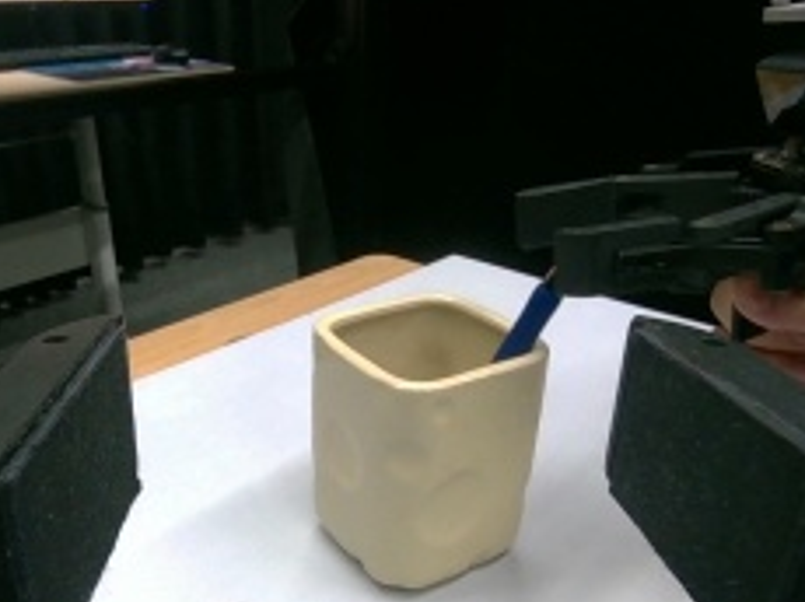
* **the cream square cup at <421, 411> est. width:** 4 inches
* **the desk leg at <89, 141> distance from the cream square cup at <421, 411>:** 65 inches
* **greater camera distance (the cream square cup at <421, 411>, the desk leg at <89, 141>):** the desk leg
